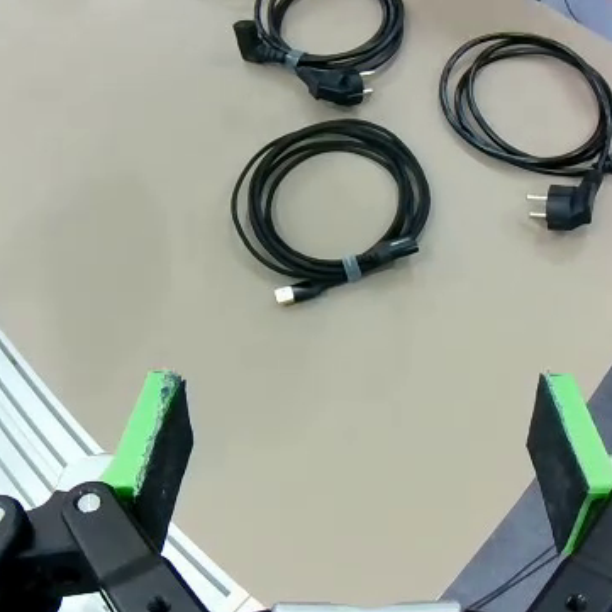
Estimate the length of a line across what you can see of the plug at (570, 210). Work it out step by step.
True span ≈ 3.5 cm
Opposite edges: (562, 186), (576, 228)
Span in the image = √((576 - 562)² + (228 - 186)²) = 44 px
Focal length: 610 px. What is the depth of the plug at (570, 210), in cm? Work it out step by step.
Distance from the camera = focal length × true span / span in the image = 610 × 3.5 / 44 = 48.5 cm
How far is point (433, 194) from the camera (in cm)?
50.5
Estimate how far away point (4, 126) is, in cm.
57.6
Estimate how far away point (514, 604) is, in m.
1.17
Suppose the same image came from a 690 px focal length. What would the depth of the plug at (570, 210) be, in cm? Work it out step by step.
Distance from the camera = focal length × true span / span in the image = 690 × 3.5 / 44 = 54.9 cm
